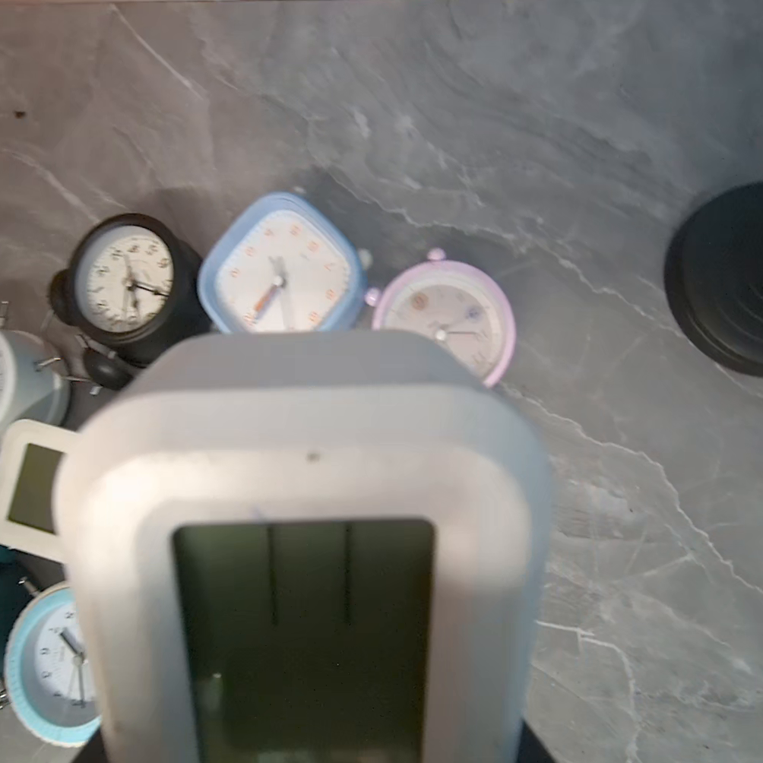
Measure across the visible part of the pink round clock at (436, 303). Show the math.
Physical span: about 8.0 cm
Endpoints: (392, 282), (515, 343)
Apparent span = sqrt((515 - 392)^2 + (343 - 282)^2) = 137 px
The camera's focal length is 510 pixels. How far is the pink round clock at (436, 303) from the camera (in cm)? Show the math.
Distance from the camera = focal length * physical span / apparent span = 510 * 8.0 / 137 = 29.8 cm
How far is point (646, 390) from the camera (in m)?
0.319
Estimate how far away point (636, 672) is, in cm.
29.5
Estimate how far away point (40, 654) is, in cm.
29.2
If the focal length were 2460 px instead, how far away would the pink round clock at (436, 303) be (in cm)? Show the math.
Distance from the camera = focal length * physical span / apparent span = 2460 * 8.0 / 137 = 143.6 cm
